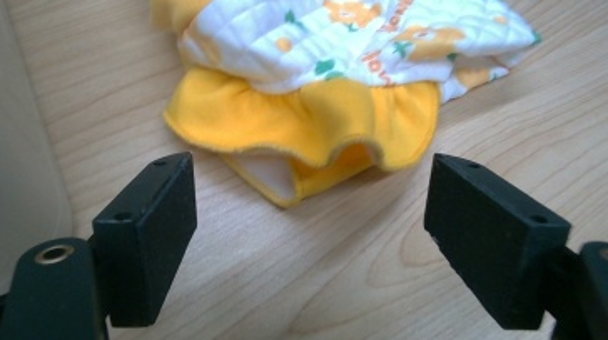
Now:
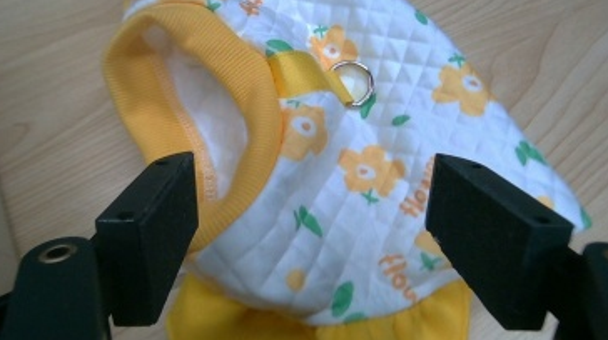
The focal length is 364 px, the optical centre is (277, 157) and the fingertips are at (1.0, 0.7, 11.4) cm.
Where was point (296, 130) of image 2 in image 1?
out of view
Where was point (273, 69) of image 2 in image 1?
out of view
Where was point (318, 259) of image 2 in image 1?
[304, 41]
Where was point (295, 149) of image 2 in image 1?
out of view
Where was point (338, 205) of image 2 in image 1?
[323, 27]
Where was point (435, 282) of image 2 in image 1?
[407, 76]
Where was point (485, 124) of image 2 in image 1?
out of view
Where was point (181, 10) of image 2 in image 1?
out of view
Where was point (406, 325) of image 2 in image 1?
[381, 100]
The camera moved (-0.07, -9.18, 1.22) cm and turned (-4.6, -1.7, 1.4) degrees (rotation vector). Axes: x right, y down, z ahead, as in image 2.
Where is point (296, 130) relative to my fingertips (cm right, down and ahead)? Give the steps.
In image 1: out of view, so can't triangulate
Depth ≈ 13.5 cm
Right of the camera = (x - centre x) * depth / focal length = (296 - 277) * 13.5 / 364 = 0.7 cm
Down from the camera = (y - centre y) * depth / focal length = (130 - 157) * 13.5 / 364 = -1.0 cm
From the fingertips = (right, down, depth) - fingertips = (0.7, -1.0, 13.5) - (1.0, 0.7, 11.4) = (-0.3, -1.7, 2.1) cm
Would closing now pinch that exact spot? no
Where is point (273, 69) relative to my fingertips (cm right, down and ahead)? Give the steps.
In image 1: out of view, so can't triangulate
Depth ≈ 14.8 cm
Right of the camera = (x - centre x) * depth / focal length = (273 - 277) * 14.8 / 364 = -0.2 cm
Down from the camera = (y - centre y) * depth / focal length = (69 - 157) * 14.8 / 364 = -3.6 cm
From the fingertips = (right, down, depth) - fingertips = (-0.2, -3.6, 14.8) - (1.0, 0.7, 11.4) = (-1.2, -4.3, 3.4) cm
Would closing now pinch that exact spot? no
